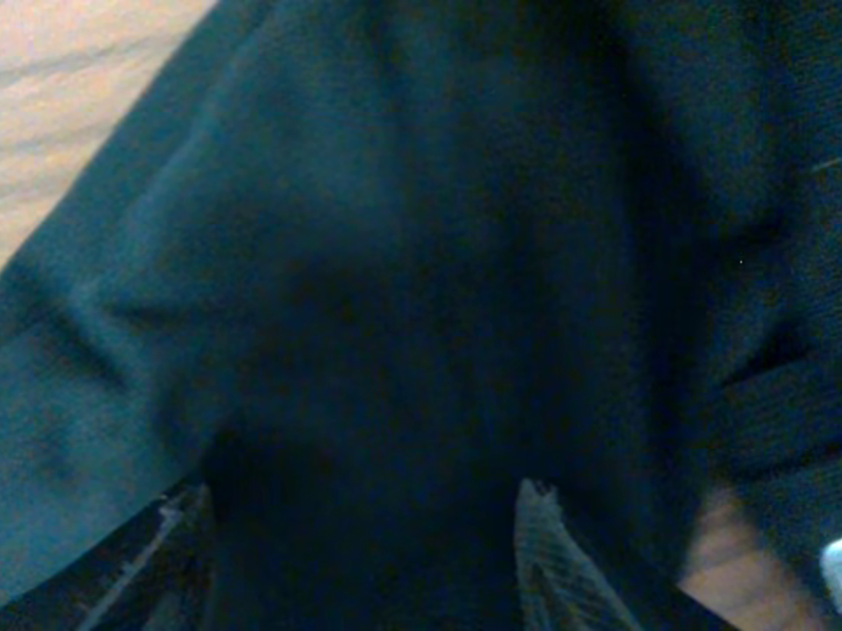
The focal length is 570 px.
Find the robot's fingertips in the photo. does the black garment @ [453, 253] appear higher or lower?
Higher.
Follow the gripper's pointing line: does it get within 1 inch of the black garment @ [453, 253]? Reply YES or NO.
NO.
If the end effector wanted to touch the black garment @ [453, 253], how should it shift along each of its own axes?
0.7 inches right / 1.4 inches up / 1.3 inches forward.
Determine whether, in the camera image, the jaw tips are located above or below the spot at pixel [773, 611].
Above.
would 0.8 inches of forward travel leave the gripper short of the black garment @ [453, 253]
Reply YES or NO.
YES.
